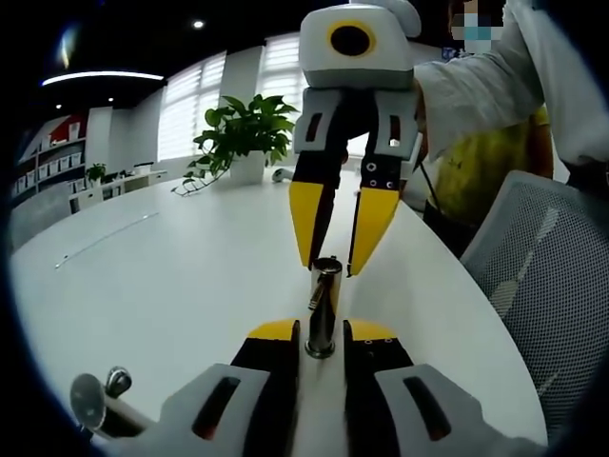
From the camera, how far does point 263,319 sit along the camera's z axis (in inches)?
5.13

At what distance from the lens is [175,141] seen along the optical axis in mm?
2628

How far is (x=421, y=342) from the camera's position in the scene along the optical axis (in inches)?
4.41

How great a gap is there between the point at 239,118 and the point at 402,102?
2.167 feet

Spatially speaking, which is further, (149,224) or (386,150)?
(149,224)

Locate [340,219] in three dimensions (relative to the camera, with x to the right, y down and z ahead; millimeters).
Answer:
(38, -23, 361)

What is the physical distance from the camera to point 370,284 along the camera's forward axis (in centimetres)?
18.1

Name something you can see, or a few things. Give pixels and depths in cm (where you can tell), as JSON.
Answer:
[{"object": "thin cotter pin", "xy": [316, 292], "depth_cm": 8.8}, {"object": "short upright metal pin", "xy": [323, 319], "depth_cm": 9.2}, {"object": "mesh office chair", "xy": [542, 276]}]

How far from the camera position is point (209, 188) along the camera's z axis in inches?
24.87

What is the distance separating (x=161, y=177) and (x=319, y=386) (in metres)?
3.344

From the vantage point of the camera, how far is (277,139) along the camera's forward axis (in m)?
0.696

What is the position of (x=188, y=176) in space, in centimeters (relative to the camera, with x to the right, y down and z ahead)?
(-41.0, -17.5, 52.2)

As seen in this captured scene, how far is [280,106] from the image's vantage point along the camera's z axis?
62.8 cm

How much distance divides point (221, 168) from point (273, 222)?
44.4cm

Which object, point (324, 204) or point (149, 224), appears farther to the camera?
point (149, 224)

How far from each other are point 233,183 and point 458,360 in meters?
0.785

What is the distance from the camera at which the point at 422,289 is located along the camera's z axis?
17.1cm
